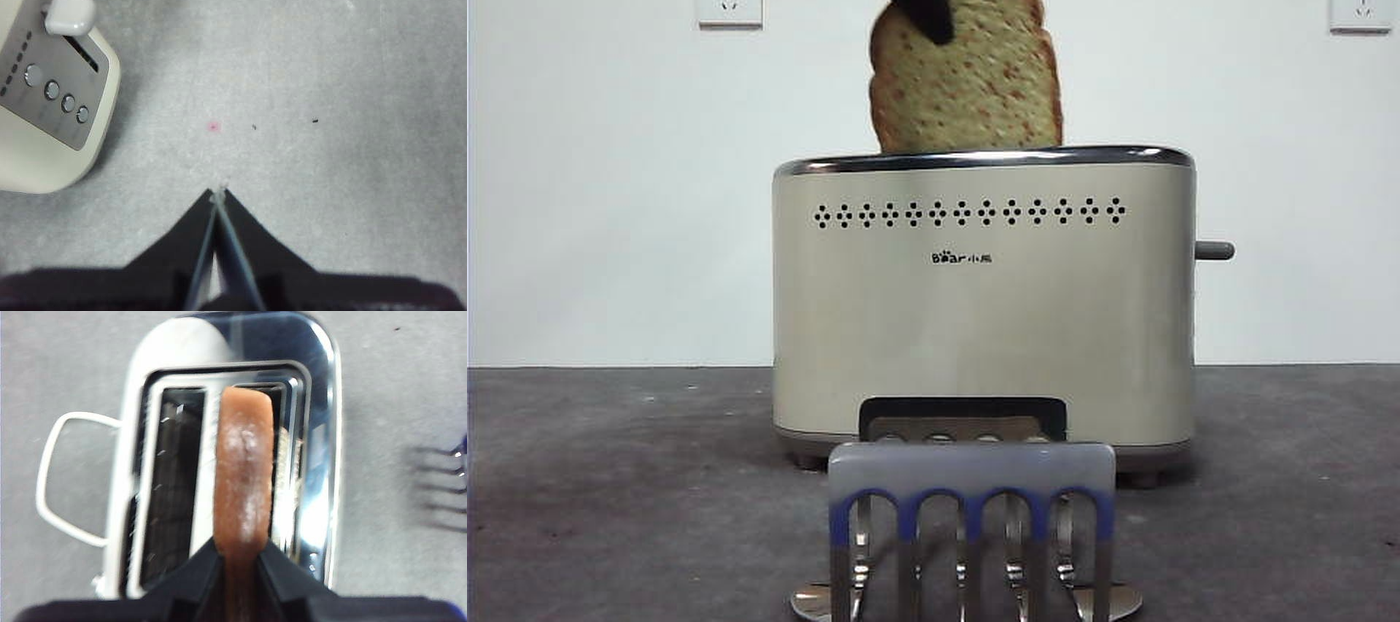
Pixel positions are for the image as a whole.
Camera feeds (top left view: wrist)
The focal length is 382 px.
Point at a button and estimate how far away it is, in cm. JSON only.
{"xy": [33, 76], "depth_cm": 23.5}
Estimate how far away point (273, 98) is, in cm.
34.4
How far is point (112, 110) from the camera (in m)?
0.34
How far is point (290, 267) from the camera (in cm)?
8.2
